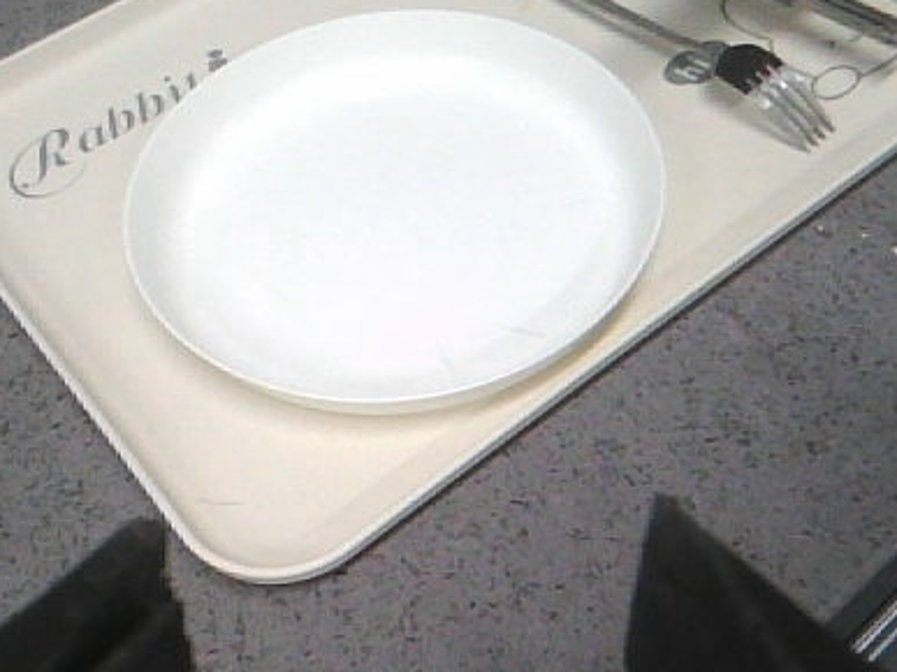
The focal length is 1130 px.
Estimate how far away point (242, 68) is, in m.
0.428
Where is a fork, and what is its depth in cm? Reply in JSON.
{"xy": [779, 91], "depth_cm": 41.1}
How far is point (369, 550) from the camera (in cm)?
32.6
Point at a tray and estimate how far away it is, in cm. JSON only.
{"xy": [274, 487], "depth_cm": 33.8}
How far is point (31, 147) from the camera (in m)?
0.440
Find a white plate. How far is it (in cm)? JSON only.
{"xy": [399, 207], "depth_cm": 40.0}
